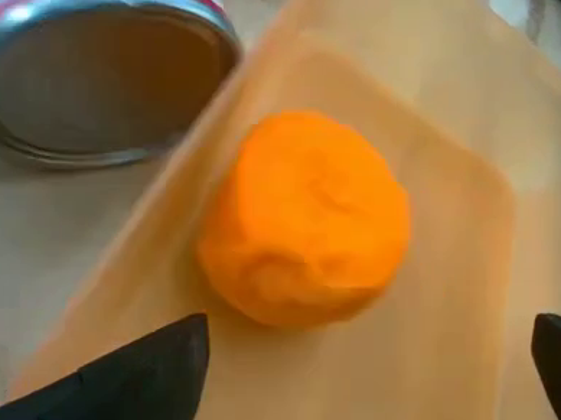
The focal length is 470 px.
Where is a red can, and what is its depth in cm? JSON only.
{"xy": [82, 51], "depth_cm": 12.0}
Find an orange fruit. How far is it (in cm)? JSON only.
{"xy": [305, 221], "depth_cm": 14.3}
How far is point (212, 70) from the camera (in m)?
0.147
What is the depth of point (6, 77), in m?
0.118
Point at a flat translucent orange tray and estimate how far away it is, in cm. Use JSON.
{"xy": [472, 345], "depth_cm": 23.1}
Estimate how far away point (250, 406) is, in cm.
16.7
